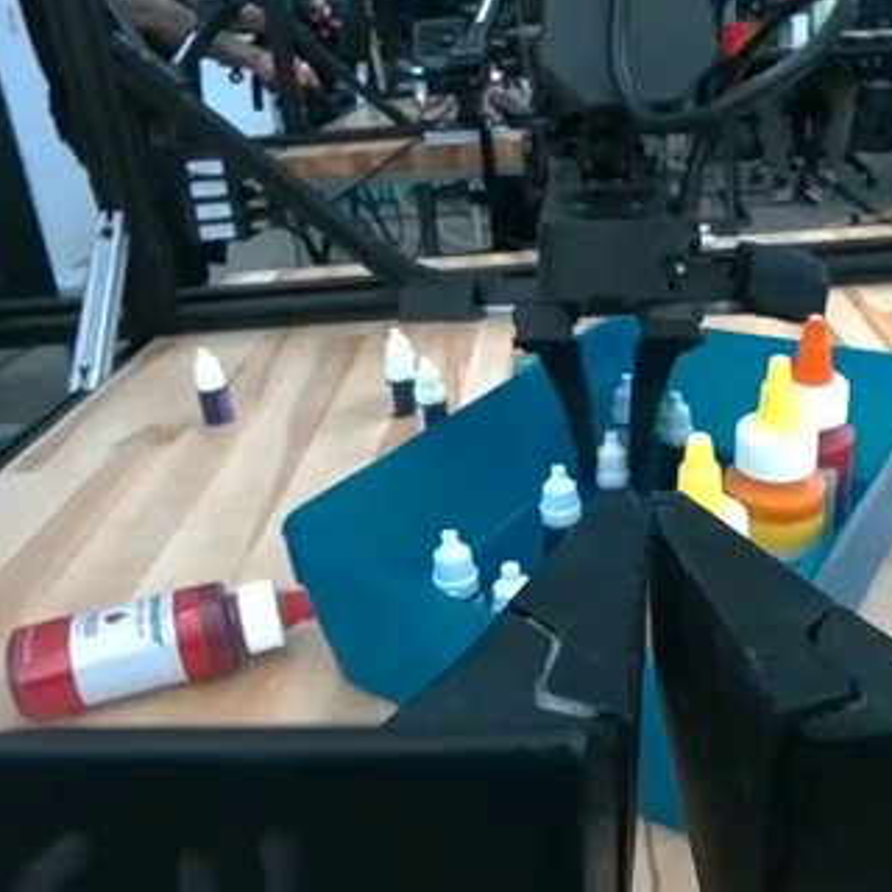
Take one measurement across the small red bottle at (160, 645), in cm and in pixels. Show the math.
Physical size ≈ 3.3 cm
Edges: (148, 596), (169, 683)
Apparent size = √((169 - 148)² + (683 - 596)²) = 89 px
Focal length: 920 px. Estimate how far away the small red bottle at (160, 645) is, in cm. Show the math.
Distance = focal length × physical size / apparent size = 920 × 3.3 / 89 = 34.1 cm
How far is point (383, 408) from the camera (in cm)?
58.9
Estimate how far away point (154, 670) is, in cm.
33.7
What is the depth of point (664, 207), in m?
0.349
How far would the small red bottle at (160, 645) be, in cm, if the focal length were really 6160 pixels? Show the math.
Distance = focal length × physical size / apparent size = 6160 × 3.3 / 89 = 228.4 cm
